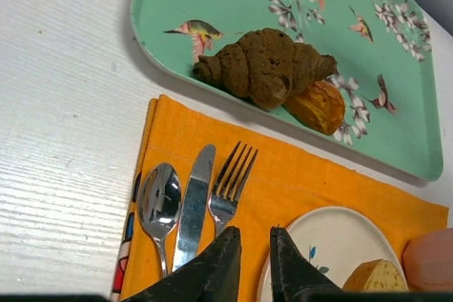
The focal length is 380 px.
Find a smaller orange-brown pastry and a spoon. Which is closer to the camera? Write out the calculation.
Smaller orange-brown pastry: at (319, 106), depth ≈ 37.6 cm
Spoon: at (159, 198), depth ≈ 25.8 cm
Comparison: 25.8 < 37.6
Closer: spoon
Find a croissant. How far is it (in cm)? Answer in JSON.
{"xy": [266, 68], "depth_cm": 31.2}
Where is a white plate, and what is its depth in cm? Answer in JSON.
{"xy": [339, 239], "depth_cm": 37.9}
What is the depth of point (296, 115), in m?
0.38
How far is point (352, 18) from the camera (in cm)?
49.5
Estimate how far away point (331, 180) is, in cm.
39.3
